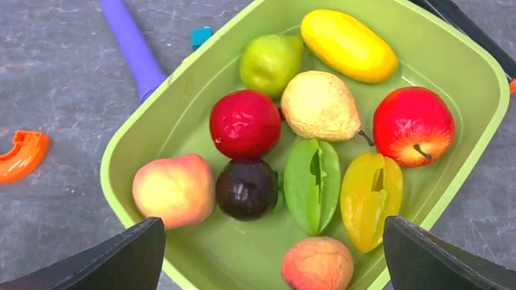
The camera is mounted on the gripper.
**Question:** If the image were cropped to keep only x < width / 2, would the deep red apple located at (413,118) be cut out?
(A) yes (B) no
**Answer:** A

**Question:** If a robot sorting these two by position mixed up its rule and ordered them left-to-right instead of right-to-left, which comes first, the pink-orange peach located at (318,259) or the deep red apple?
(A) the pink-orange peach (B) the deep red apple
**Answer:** A

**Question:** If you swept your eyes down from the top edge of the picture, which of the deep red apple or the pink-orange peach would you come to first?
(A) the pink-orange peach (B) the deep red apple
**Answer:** B

